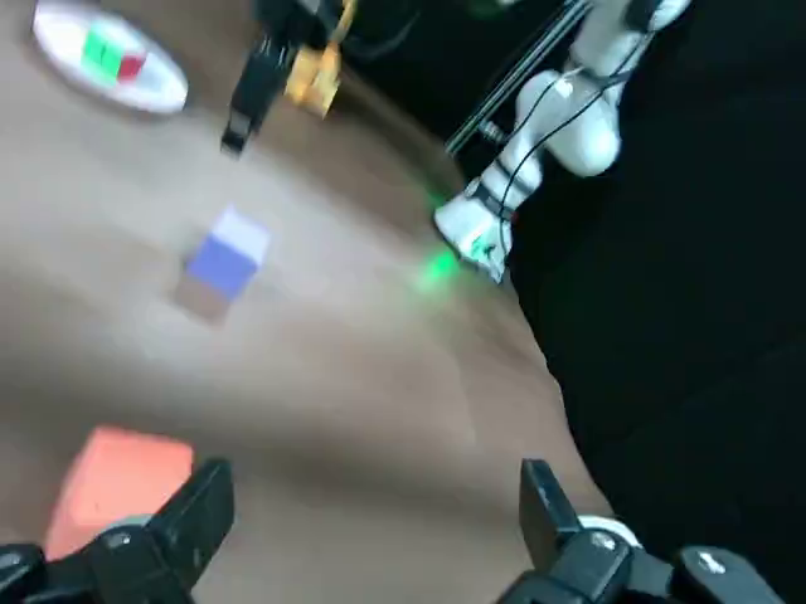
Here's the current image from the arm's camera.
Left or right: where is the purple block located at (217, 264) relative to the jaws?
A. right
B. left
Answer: B
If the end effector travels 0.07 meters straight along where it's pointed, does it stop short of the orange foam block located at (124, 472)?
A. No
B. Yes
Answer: B
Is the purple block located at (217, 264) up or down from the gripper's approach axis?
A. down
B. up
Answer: B
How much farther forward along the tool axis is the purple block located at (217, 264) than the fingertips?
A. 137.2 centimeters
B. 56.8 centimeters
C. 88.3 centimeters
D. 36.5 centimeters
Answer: D
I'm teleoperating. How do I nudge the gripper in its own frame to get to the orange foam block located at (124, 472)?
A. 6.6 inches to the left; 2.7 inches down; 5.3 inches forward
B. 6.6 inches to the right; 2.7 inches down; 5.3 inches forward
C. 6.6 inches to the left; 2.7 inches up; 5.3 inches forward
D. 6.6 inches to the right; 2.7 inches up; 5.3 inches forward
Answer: A
